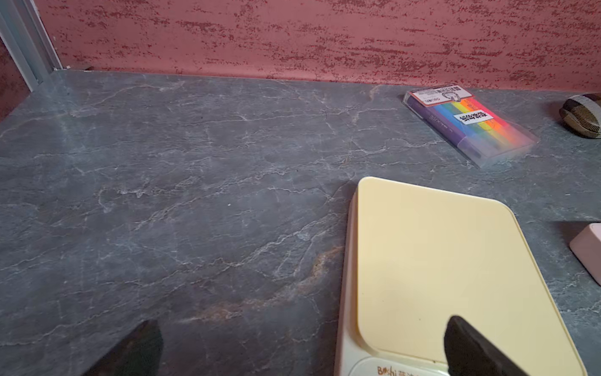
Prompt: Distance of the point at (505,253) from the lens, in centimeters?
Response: 20.4

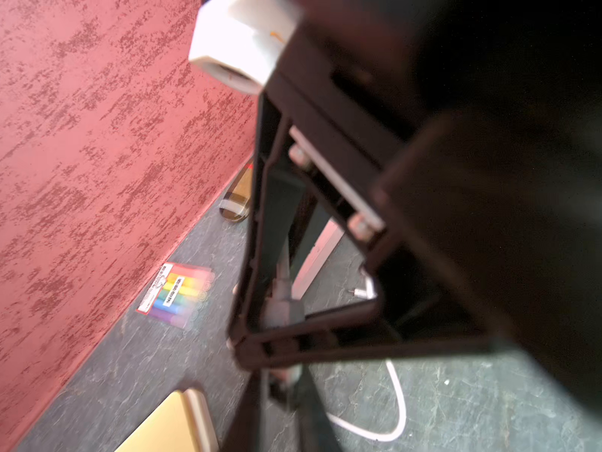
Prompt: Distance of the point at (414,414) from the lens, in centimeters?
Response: 24.0

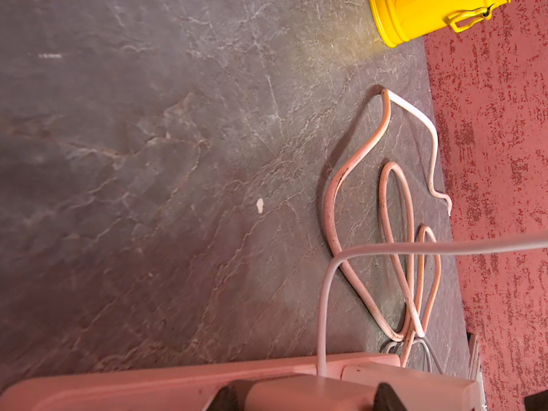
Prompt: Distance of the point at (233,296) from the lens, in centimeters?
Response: 15.1

